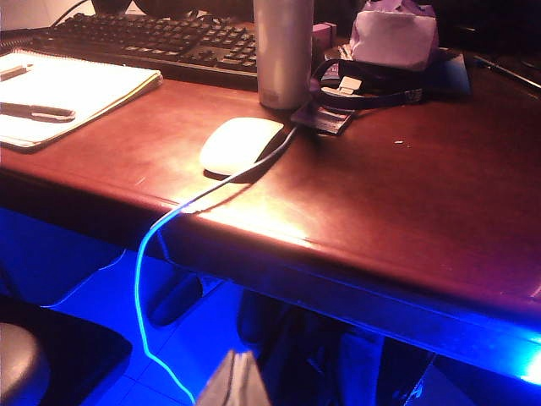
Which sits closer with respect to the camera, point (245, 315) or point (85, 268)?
point (245, 315)

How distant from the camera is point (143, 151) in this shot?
15.30 inches

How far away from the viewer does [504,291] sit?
24.0 centimetres

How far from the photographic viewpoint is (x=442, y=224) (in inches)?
11.52

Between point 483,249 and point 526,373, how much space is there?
0.265 feet

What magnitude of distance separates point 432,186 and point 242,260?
175 millimetres

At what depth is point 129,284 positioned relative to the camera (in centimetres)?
121.2

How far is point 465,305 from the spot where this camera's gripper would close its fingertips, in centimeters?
19.2

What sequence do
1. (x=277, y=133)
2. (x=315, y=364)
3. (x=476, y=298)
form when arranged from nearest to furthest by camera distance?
(x=476, y=298)
(x=277, y=133)
(x=315, y=364)

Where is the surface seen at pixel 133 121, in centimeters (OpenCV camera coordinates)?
(-16.7, -9.6, 44.6)

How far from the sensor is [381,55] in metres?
0.50

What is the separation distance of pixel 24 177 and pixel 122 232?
117 mm

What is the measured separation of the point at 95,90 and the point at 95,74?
6.2 centimetres

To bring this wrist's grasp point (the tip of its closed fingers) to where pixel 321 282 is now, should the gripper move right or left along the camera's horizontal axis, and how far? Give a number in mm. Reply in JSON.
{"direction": "right", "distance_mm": 41}

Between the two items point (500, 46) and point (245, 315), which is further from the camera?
point (245, 315)

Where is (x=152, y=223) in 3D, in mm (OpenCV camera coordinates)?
(-104, 16, 321)

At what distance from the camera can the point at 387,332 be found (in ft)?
0.89

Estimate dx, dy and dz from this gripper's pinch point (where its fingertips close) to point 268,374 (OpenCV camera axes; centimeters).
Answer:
(-1.4, 38.1, 85.3)

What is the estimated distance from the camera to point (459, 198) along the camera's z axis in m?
0.32

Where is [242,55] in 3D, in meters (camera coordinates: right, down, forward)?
(-0.050, -0.211, 0.546)

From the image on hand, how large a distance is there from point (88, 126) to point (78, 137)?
0.03 meters

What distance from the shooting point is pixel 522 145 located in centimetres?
39.0

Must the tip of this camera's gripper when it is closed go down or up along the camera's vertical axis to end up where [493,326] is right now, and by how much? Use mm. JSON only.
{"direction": "down", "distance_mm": 36}

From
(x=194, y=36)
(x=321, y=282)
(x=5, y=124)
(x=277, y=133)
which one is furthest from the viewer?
(x=194, y=36)

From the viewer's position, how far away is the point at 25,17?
76.9 cm

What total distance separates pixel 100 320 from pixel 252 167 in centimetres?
97.6

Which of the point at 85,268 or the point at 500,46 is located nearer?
the point at 500,46
